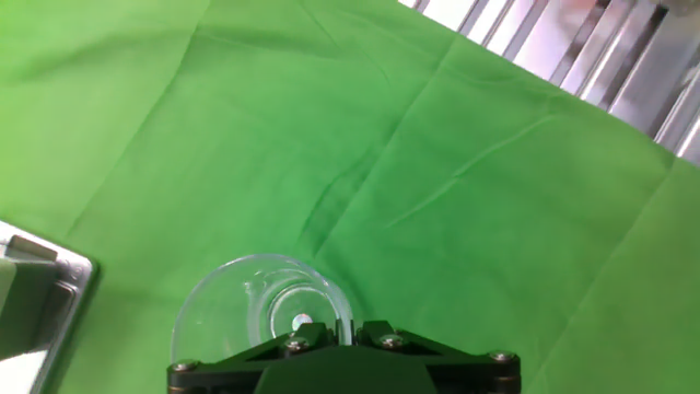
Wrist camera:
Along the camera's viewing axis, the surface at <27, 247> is 39.0 centimeters out.
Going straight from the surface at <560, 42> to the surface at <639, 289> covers 19.0 centimeters.
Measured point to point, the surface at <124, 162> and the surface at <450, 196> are 26.0 centimeters apart.
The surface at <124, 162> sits 39.9 centimeters from the camera.
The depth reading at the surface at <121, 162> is 39.9 centimeters.
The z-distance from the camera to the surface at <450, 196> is 37.1 centimeters.
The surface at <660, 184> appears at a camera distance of 35.4 centimeters.
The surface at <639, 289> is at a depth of 34.9 centimeters.
